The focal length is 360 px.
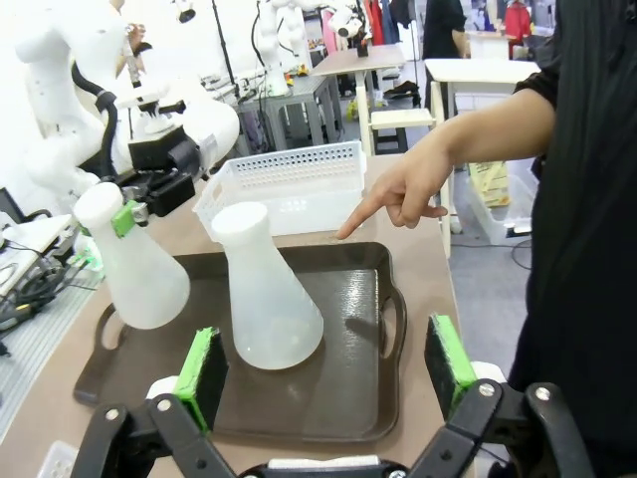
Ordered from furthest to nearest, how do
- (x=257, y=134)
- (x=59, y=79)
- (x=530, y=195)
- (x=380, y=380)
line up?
(x=257, y=134) → (x=530, y=195) → (x=59, y=79) → (x=380, y=380)

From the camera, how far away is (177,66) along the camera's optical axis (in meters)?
2.42

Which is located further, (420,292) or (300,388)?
(420,292)

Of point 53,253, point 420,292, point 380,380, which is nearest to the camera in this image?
point 380,380

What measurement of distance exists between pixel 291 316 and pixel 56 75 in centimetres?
81.6

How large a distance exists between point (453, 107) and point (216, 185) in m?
1.57

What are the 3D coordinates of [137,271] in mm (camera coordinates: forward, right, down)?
(348, -192, 26)

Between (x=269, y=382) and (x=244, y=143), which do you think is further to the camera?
(x=244, y=143)

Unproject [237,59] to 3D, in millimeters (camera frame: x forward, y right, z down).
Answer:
(2553, -651, -1484)

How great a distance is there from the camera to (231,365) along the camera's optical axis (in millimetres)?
392

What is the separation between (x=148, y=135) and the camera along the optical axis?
39.0cm

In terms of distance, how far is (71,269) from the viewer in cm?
87.8

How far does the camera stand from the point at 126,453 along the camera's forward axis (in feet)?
0.30

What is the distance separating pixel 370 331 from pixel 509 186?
2.10 m

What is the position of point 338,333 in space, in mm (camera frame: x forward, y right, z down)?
(408, 22, 100)

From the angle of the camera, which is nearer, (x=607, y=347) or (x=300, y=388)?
(x=607, y=347)

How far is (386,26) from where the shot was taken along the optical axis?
392.6 cm

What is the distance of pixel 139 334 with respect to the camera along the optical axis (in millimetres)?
460

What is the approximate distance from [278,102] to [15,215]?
2.00 metres

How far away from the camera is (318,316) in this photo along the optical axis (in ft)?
1.29

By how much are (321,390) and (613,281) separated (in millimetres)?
286

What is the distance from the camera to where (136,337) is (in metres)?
0.46

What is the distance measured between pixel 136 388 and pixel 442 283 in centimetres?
40.8
